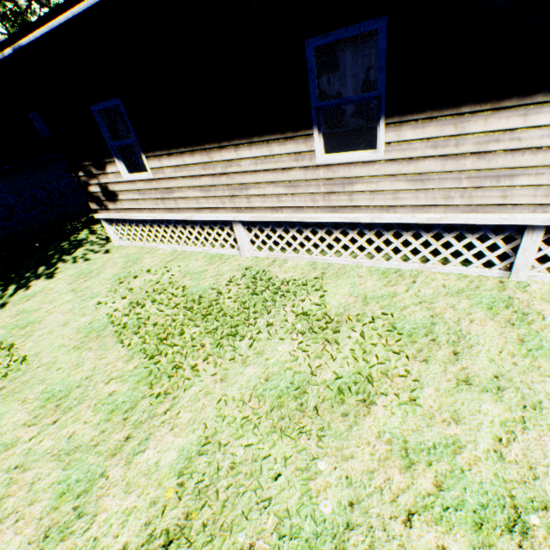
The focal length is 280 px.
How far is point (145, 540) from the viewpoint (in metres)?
2.44

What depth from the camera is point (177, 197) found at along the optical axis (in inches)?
252

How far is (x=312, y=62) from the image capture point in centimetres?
379

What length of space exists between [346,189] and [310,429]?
11.7 ft

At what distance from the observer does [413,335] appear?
147 inches

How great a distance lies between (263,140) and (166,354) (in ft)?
12.7

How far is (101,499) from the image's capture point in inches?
109

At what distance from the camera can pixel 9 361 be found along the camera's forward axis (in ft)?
16.1

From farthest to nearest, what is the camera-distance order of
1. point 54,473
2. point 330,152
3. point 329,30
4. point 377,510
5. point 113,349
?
1. point 330,152
2. point 113,349
3. point 329,30
4. point 54,473
5. point 377,510

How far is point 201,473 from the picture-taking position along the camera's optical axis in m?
2.80

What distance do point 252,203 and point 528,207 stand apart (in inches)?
170

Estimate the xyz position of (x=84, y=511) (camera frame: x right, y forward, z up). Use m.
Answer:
(-1.88, 2.72, -2.34)

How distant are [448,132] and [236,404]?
440 cm

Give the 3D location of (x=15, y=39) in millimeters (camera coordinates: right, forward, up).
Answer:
(-3942, 4184, 3589)

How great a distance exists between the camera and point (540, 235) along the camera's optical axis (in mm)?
3779

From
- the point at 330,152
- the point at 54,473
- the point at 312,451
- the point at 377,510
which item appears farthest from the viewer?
the point at 330,152

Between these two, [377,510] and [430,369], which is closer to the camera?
[377,510]

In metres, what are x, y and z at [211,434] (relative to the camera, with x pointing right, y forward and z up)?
(-0.71, 3.09, -1.79)

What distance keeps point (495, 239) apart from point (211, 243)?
20.0 feet

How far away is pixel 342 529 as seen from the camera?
226cm

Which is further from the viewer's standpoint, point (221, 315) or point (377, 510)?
point (221, 315)

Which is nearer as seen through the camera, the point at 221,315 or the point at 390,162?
the point at 390,162

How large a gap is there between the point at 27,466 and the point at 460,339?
5472 millimetres
